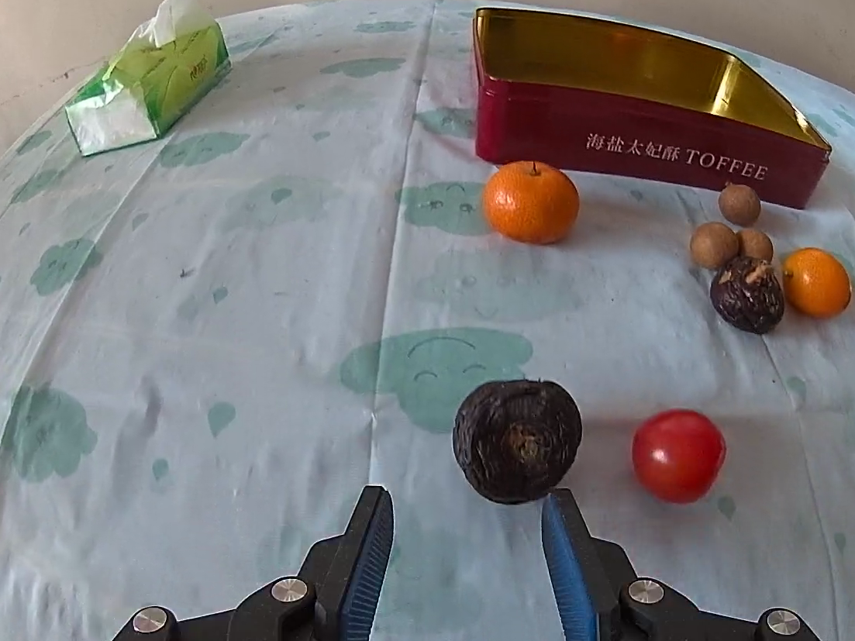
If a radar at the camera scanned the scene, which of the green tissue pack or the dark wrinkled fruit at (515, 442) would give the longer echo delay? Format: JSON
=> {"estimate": "the green tissue pack"}
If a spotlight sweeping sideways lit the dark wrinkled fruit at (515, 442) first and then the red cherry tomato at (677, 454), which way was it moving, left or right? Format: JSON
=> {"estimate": "right"}
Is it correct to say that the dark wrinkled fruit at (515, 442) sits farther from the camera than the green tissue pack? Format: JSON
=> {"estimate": "no"}
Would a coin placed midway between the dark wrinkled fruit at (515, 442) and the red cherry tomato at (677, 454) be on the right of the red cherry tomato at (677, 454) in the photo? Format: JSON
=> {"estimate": "no"}
